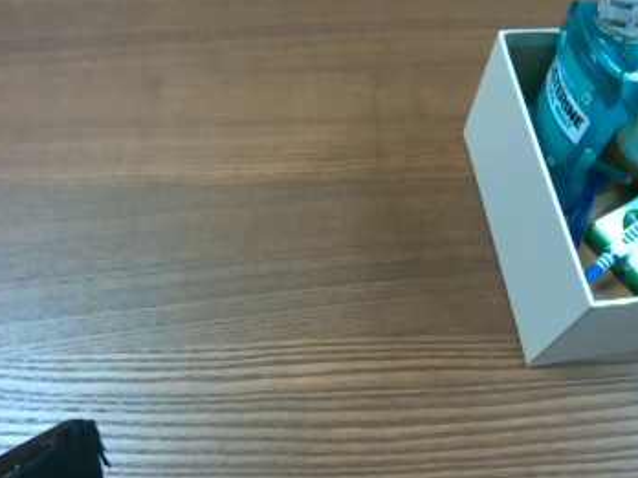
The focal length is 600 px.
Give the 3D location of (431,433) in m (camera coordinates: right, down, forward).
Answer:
(0.066, 0.113, 0.340)

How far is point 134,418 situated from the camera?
0.348m

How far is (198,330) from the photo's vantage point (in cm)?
37.2

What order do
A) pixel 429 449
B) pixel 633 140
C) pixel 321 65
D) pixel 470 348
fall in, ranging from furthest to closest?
pixel 321 65 > pixel 633 140 > pixel 470 348 > pixel 429 449

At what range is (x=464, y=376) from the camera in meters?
0.355

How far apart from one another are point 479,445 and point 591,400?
0.077 m

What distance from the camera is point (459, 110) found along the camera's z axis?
1.490 feet

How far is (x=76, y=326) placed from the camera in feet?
1.226

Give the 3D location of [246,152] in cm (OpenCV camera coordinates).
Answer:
(-5.0, -6.2, 43.5)

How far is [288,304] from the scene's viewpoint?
14.93 inches

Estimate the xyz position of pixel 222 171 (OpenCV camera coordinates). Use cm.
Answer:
(-6.6, -4.7, 42.7)

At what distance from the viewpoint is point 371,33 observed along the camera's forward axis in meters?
0.493

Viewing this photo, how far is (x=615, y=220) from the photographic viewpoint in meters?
0.375

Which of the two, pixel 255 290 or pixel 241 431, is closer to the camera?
pixel 241 431

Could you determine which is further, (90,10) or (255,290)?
(90,10)

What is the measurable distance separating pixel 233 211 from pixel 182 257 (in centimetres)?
4.6

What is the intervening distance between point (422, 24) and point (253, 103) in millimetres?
164

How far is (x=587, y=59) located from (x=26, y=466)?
321 mm

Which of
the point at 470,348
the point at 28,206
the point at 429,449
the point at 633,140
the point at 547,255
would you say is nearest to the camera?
the point at 547,255

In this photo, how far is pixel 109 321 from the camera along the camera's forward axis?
375 millimetres

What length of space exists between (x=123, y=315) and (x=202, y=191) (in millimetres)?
98

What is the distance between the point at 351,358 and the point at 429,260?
0.279ft

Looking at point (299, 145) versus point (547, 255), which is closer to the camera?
point (547, 255)
